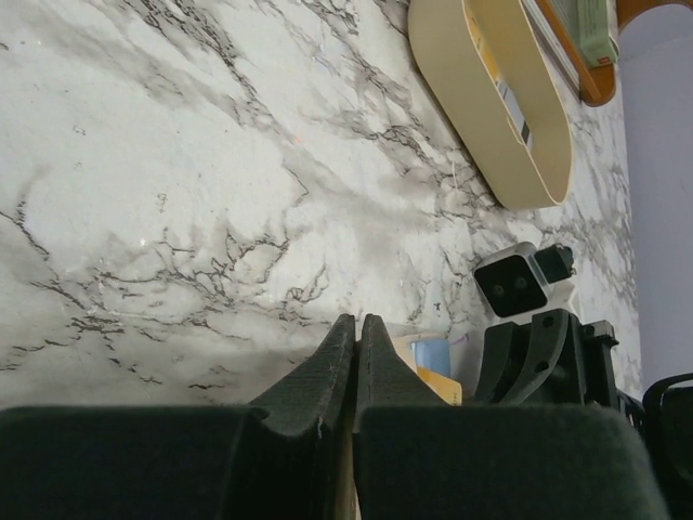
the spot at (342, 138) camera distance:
0.240 m
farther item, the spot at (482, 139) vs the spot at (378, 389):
the spot at (482, 139)
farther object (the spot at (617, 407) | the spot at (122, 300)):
the spot at (617, 407)
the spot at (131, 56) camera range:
0.166 m
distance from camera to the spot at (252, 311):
0.190 m
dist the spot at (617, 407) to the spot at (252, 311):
0.205 m
